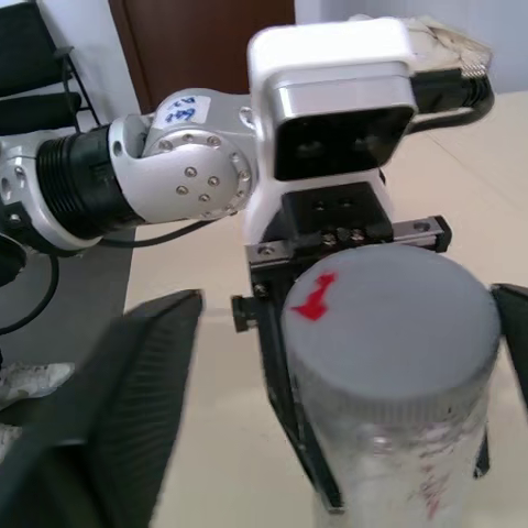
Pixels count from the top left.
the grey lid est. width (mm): 46
